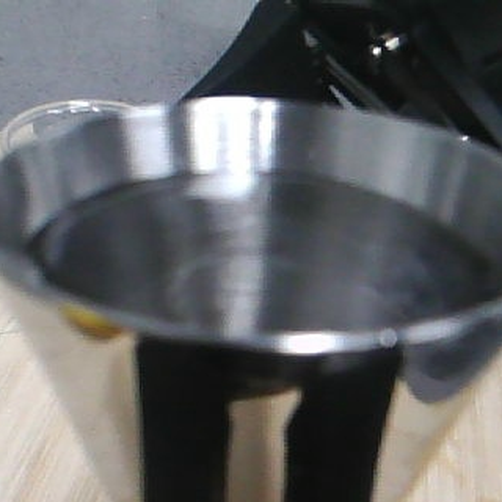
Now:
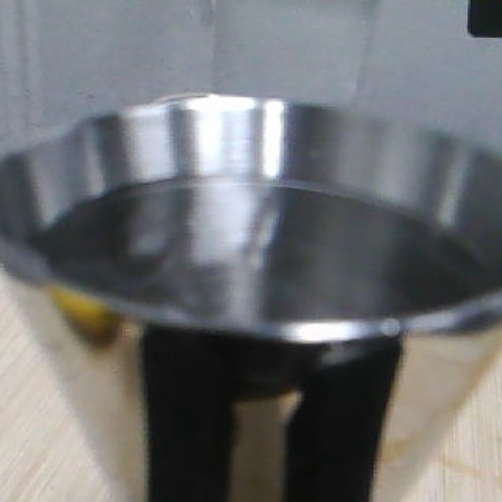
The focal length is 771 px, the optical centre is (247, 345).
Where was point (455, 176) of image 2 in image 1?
moved
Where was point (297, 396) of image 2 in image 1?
moved
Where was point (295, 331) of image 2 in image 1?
moved
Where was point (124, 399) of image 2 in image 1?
moved
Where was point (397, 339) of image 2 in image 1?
on the gripper
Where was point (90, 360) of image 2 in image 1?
moved
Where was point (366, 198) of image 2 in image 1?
moved
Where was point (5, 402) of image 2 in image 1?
out of view
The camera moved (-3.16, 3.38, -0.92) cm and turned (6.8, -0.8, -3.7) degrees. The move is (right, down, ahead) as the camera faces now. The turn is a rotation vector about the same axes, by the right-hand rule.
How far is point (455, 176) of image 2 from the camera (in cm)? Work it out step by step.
In image 1: it moved, so can't triangulate
Depth ≈ 10.3 cm
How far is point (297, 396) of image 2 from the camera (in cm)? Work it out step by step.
In image 1: it moved, so can't triangulate
Depth ≈ 5.4 cm
